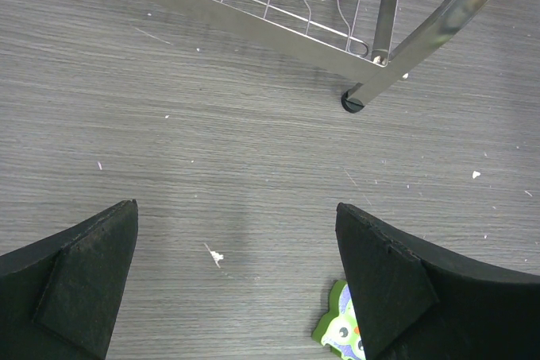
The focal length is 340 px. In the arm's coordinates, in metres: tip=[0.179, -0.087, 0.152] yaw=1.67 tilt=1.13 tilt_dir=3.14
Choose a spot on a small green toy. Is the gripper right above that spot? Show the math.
Small green toy: pixel (336, 332)
Spot straight below the gripper: (201, 235)
Error right in the image ~ 0.107 m
Error up in the image ~ -0.076 m
Image right, in the arm's axes = (cos(yaw), sin(yaw)) = (cos(1.67), sin(1.67)) = (-0.099, 0.995)
Image up, in the arm's axes = (-sin(yaw), cos(yaw)) = (-0.995, -0.099)
Move = error right * image right + error up * image up = 0.107 * (-0.099, 0.995) + (-0.076) * (-0.995, -0.099) = (0.065, 0.114) m
New position = tip + move = (0.179, -0.087) + (0.065, 0.114) = (0.244, 0.027) m
Length of the move = sqrt(0.065**2 + 0.114**2) = 0.131 m
Lined up (within 0.02 m)? 0.131 >= 0.02, so no
